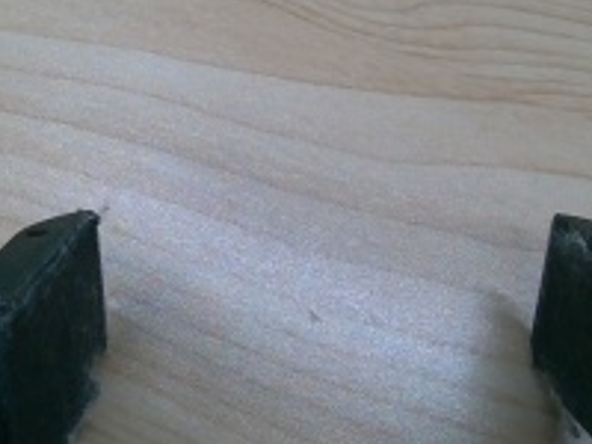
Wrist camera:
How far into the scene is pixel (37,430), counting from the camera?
7.0 centimetres.
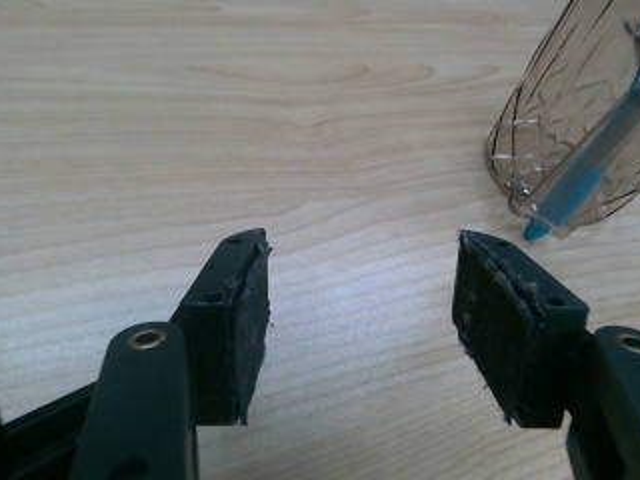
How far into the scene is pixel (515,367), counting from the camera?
7.6 centimetres.
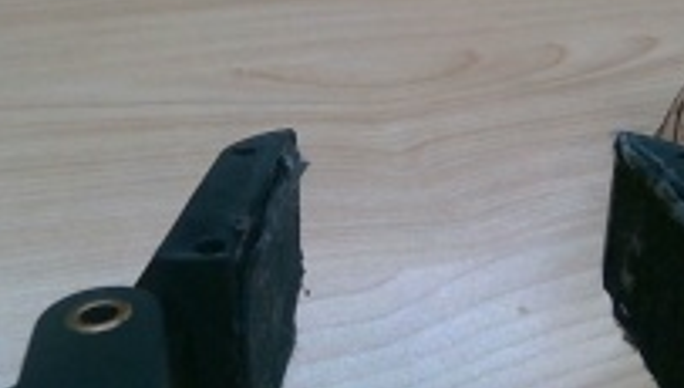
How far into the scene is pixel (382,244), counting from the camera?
23.7 centimetres.
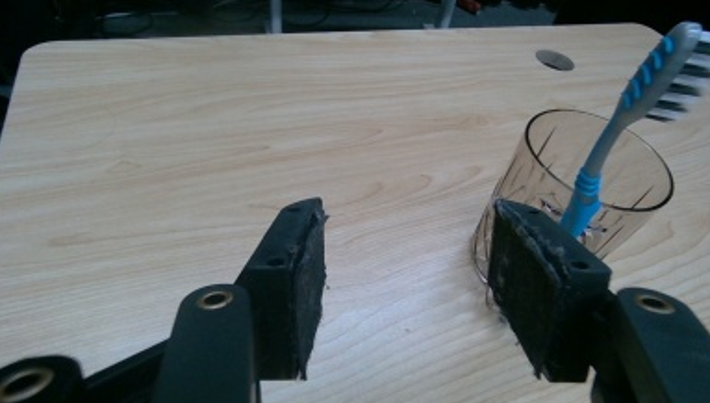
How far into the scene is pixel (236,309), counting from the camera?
6.4 centimetres.
